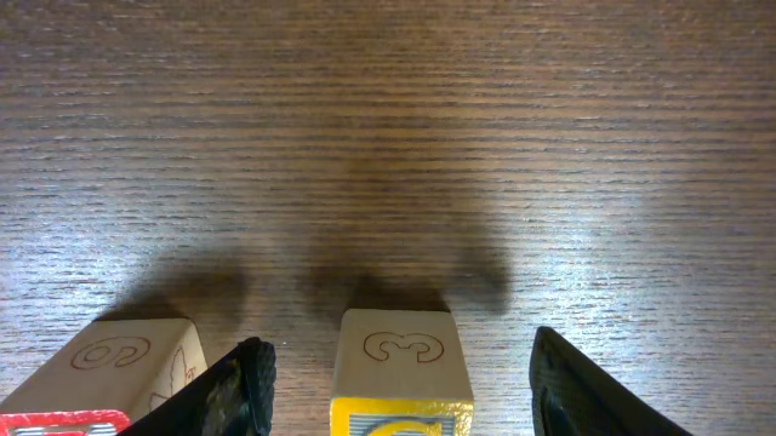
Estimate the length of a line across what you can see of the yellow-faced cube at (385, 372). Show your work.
Real size ≈ 2.9 cm
Edge pixels: (335, 372), (466, 372)
Apparent size = 466 - 335 = 131 px
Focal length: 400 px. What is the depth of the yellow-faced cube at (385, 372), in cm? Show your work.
Depth = focal length * real size / apparent size = 400 * 2.9 / 131 = 8.9 cm
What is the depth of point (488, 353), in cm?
11.2
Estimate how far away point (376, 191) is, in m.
0.094
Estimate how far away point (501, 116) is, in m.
0.087
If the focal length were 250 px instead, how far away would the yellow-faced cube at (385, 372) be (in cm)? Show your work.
Depth = focal length * real size / apparent size = 250 * 2.9 / 131 = 5.5 cm
